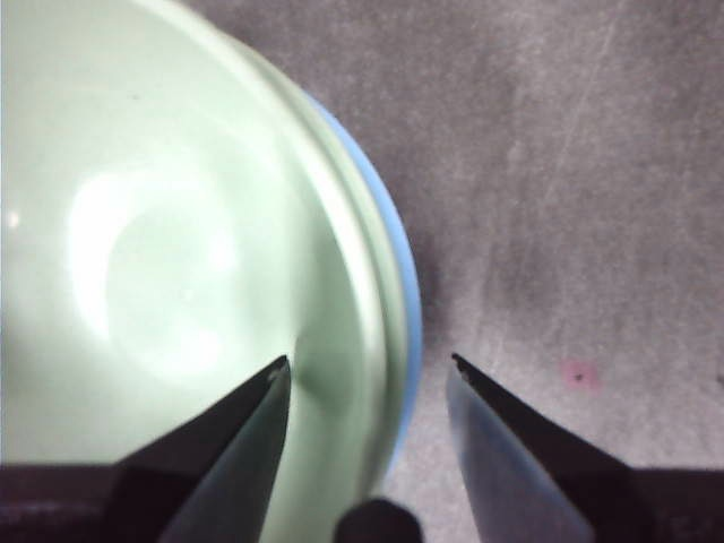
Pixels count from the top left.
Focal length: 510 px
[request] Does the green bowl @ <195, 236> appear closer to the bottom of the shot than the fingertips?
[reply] no
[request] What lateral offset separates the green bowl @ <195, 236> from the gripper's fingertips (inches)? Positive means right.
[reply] -2.1
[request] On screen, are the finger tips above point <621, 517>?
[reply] yes
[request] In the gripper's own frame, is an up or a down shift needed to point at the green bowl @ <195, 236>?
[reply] up
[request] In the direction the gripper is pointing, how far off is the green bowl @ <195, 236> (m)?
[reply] 0.031
